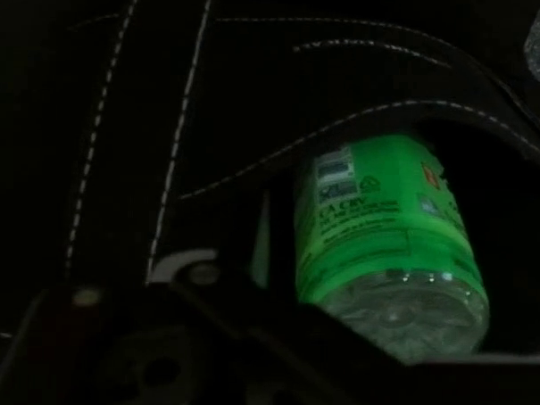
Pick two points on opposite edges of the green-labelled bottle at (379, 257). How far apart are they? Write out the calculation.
Real size: about 6.5 cm
Opposite edges: (295, 285), (466, 230)
Size in pixels = sqrt((466 - 295)^2 + (285 - 230)^2) = 180 px
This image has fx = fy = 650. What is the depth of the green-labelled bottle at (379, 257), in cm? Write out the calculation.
Depth = focal length * real size / size in pixels = 650 * 6.5 / 180 = 23.5 cm
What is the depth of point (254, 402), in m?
0.097
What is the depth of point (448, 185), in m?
0.274
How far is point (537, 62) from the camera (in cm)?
45.1
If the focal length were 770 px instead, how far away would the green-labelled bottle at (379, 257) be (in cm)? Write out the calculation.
Depth = focal length * real size / size in pixels = 770 * 6.5 / 180 = 27.8 cm
